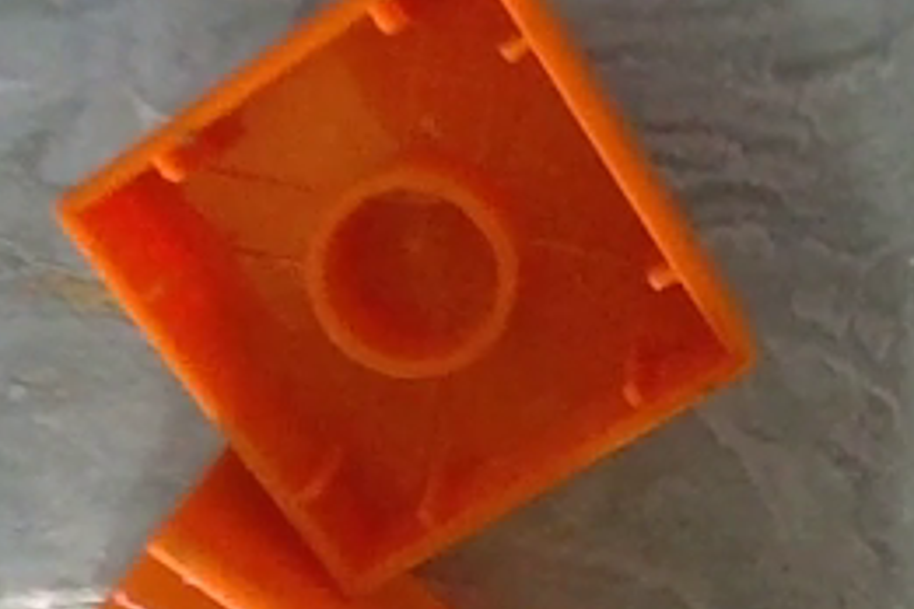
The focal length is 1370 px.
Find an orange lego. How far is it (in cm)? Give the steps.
Location: (404, 253)
Opposite edges: (266, 54), (551, 482)
Span in the image = √((551 − 266)² + (482 − 54)²) = 514 px
Physical span ≈ 3.2 cm
Depth = focal length × physical span / span in the image = 1370 × 3.2 / 514 = 8.5 cm
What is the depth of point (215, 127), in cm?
8.5
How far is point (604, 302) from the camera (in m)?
0.09
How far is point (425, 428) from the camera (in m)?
0.09
